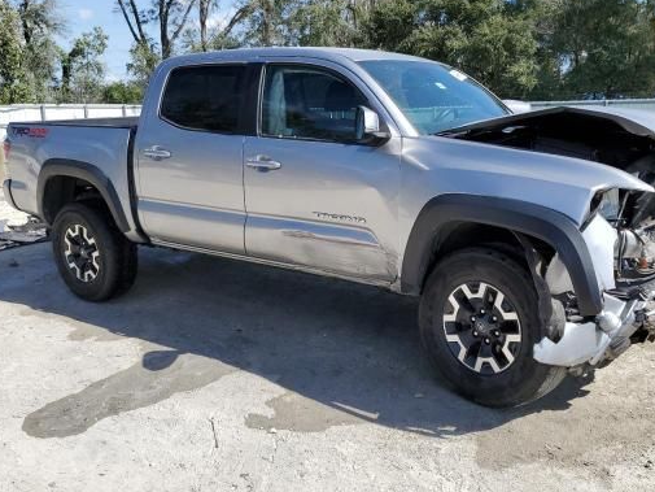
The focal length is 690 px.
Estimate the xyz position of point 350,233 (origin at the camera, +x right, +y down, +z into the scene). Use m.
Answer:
(0.14, -0.08, 4.25)

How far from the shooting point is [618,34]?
3105 cm

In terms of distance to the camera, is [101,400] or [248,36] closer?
[101,400]

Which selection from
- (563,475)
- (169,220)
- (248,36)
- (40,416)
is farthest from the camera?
(248,36)

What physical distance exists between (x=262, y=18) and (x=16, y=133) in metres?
34.2

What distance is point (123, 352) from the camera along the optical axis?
4.88 m

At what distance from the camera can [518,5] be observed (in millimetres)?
32365

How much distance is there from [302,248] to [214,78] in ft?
5.05

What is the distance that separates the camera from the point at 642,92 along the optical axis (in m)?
31.4

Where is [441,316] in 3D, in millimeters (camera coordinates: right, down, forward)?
(651, 399, 3936)

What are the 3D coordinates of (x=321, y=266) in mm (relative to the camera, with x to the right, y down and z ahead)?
(-41, 133, 4478)

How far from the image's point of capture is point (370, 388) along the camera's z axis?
13.7 ft

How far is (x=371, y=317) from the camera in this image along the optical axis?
5.44 meters

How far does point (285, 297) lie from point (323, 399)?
1956mm

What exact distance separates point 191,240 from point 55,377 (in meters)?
1.34

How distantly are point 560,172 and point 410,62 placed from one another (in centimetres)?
185

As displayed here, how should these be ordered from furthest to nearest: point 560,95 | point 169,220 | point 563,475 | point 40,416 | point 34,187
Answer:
point 560,95, point 34,187, point 169,220, point 40,416, point 563,475

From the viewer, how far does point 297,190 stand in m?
4.44

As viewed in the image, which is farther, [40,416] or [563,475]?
[40,416]

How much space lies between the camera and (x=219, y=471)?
11.0ft

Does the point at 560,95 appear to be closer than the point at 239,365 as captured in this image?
No

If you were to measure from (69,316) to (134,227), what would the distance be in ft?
2.98

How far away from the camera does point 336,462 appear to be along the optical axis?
3.40m
